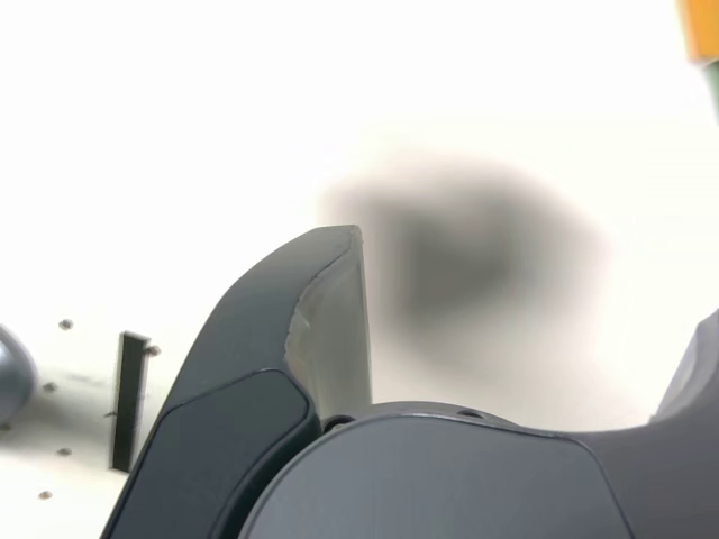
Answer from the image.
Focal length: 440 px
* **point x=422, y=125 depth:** 23.6 centimeters
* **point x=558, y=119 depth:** 22.9 centimeters
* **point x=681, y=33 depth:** 20.8 centimeters
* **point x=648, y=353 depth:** 28.2 centimeters
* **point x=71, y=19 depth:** 22.9 centimeters
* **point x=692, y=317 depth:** 26.9 centimeters
